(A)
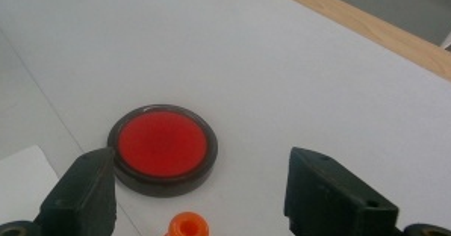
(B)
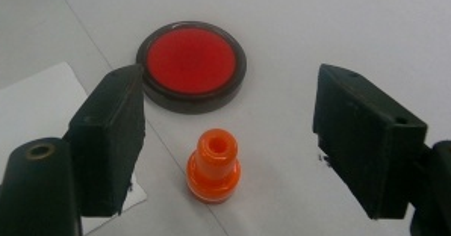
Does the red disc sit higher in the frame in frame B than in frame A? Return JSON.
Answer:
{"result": "yes"}
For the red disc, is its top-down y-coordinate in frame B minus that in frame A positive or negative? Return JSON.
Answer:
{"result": "negative"}
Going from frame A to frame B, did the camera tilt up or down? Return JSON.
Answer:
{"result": "down"}
